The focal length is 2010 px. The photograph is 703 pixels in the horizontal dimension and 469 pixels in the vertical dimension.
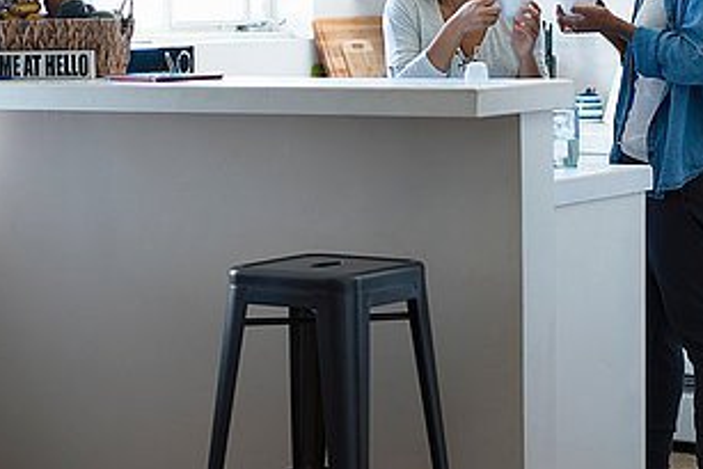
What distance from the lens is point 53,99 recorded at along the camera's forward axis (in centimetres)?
422

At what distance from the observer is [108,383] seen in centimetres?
441

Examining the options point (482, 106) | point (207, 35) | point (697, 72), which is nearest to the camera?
point (482, 106)

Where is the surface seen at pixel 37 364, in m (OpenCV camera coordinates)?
(-0.70, 0.29, 4.53)

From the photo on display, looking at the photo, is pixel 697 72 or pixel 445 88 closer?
pixel 445 88

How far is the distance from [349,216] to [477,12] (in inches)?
27.5

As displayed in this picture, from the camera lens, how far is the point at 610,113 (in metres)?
5.68

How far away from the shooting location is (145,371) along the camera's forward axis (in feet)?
14.3

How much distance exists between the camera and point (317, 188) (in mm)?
4093

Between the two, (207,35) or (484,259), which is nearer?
(484,259)

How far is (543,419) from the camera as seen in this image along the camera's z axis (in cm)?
396

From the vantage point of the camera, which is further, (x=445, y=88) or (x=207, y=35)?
(x=207, y=35)

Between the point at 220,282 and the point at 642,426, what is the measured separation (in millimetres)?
1007

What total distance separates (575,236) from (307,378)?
0.65 m

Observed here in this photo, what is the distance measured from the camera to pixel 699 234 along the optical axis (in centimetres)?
447

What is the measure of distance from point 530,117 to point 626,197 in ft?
1.92

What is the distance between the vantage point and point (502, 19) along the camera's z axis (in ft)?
14.9

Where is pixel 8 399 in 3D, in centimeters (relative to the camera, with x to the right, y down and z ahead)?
(-78, 37, 459)

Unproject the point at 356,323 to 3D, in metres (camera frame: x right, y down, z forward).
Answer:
(0.01, 0.16, 3.59)

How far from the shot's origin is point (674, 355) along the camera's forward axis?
4.71 metres

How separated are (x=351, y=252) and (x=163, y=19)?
2.05 m

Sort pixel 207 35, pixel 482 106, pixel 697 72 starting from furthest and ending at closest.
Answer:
pixel 207 35 > pixel 697 72 > pixel 482 106

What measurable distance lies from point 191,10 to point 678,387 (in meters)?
2.07
